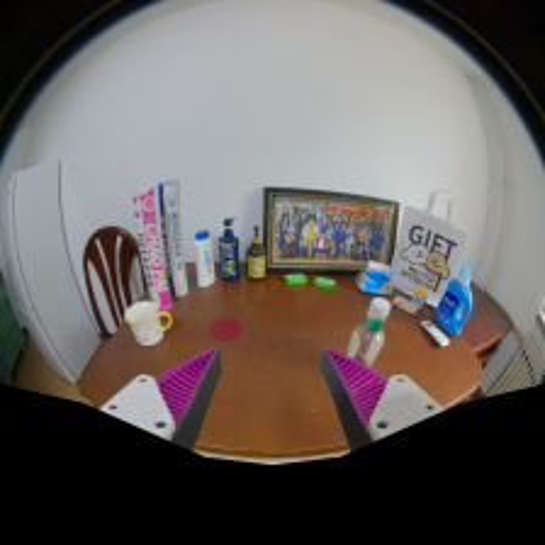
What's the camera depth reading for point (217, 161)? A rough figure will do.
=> 75 cm.
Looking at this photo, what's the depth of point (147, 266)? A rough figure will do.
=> 53 cm.
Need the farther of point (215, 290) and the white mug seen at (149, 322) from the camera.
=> Point (215, 290).
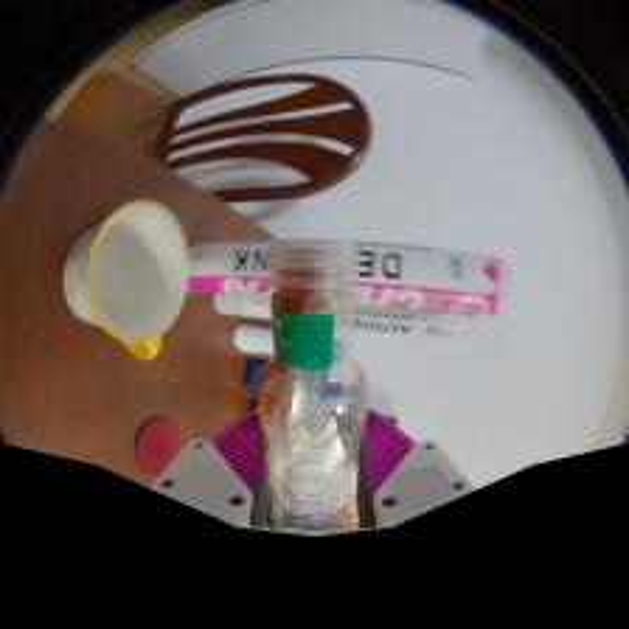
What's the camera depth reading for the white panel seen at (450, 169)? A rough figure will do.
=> 50 cm.
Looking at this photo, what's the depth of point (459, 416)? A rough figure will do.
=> 57 cm.
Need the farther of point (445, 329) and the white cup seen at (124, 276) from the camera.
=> Point (445, 329).
